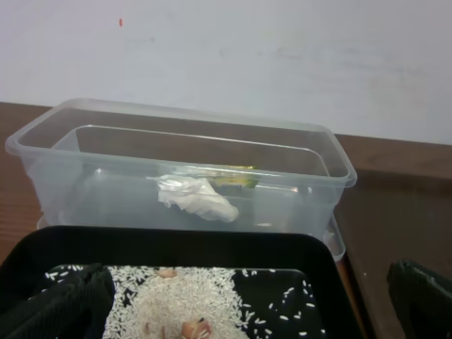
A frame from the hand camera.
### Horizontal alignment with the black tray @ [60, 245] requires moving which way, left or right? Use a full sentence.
Relative to the end effector, the black tray falls on the left.

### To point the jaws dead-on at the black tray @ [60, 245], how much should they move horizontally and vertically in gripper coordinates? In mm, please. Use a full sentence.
To line the gripper up with the black tray @ [60, 245] in its own frame, it should move 168mm left and 109mm down.

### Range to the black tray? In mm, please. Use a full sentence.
The black tray is at a depth of 273mm.

